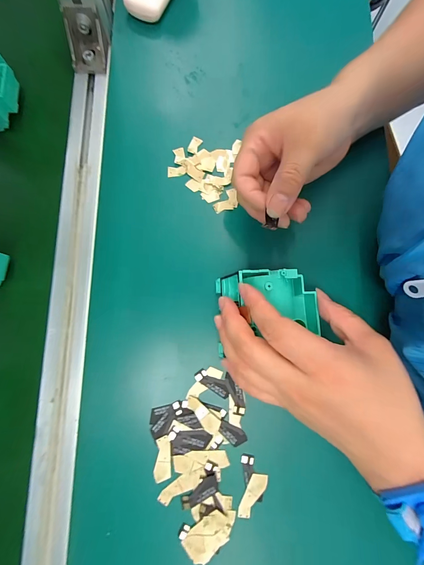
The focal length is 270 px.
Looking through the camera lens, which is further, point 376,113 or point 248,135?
point 376,113

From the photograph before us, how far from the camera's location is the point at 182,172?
27.9 centimetres

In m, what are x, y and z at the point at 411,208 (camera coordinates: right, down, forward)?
(0.150, -0.057, 0.205)

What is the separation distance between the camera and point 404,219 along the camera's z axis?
210mm

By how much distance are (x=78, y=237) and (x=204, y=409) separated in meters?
0.203

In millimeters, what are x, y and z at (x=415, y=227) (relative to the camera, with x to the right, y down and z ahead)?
(149, -41, 200)

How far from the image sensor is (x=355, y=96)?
0.204 metres

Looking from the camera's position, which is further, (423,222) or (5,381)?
(5,381)

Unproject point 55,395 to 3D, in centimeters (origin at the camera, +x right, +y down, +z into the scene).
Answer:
(-14.2, 10.1, 25.1)

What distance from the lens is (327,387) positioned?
170 millimetres

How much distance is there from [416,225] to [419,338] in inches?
3.18

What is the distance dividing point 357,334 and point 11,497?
34.8 centimetres

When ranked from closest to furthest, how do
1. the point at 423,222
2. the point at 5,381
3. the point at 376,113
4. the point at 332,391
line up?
the point at 332,391 → the point at 423,222 → the point at 376,113 → the point at 5,381

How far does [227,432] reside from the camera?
0.250 meters

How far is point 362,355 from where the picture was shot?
18.0 centimetres

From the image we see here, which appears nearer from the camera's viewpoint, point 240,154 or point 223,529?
point 240,154

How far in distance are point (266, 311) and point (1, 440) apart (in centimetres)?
28.8

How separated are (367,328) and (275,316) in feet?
0.233

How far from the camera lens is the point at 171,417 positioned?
24.9 centimetres

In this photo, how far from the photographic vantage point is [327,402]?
0.171 metres

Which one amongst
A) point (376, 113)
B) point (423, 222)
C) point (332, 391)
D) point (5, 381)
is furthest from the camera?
point (5, 381)

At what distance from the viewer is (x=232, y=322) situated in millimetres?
205

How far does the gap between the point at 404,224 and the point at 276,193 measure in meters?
0.103
